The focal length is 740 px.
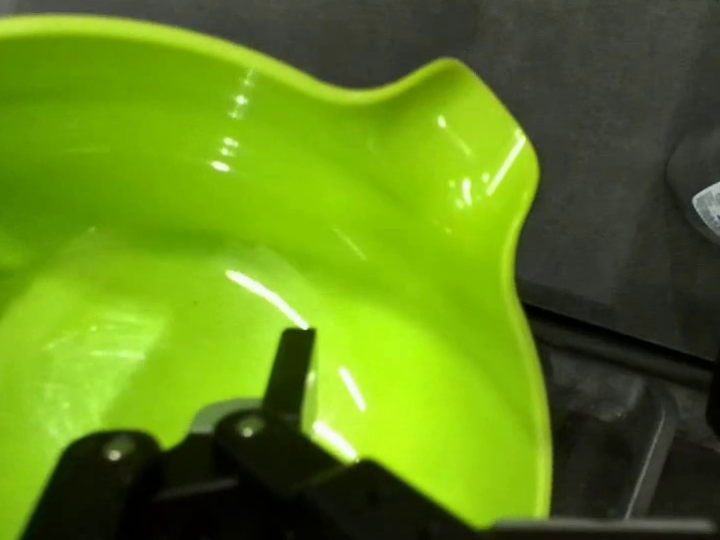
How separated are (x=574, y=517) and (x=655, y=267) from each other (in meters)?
0.14

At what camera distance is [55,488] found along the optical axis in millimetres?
99

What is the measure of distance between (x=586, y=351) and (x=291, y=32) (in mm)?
189

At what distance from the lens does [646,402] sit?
291 millimetres

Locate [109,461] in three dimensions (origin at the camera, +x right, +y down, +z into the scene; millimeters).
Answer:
(-35, 27, 103)

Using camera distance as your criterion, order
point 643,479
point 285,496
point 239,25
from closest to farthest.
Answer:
point 285,496 → point 643,479 → point 239,25

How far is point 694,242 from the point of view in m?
0.39

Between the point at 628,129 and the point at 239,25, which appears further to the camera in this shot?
the point at 628,129

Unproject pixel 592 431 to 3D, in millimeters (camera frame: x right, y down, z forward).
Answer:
(99, 69, 309)

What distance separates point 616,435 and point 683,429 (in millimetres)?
27

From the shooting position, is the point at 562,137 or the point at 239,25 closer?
the point at 239,25

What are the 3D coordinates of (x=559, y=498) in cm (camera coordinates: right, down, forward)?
(9.5, 10.8, 34.4)

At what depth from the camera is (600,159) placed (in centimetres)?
37.5

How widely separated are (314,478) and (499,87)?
296 mm

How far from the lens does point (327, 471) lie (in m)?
0.10

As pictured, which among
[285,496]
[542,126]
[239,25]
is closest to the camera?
[285,496]

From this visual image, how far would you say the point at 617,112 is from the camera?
0.38m

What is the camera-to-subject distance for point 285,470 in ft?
0.34

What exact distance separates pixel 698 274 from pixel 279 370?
0.33 metres

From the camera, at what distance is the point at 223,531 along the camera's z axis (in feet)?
0.38

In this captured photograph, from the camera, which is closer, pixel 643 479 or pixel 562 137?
pixel 643 479

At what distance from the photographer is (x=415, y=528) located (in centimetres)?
8.5

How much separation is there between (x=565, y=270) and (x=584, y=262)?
0.01 m
